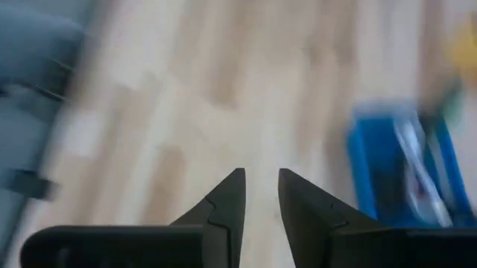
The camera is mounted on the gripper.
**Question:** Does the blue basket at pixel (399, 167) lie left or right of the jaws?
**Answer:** From what I can see, right.

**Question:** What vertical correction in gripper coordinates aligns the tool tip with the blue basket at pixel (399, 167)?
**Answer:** Move the gripper 8.8 cm down.

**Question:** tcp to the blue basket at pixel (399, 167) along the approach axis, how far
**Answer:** Estimated 17.3 cm.

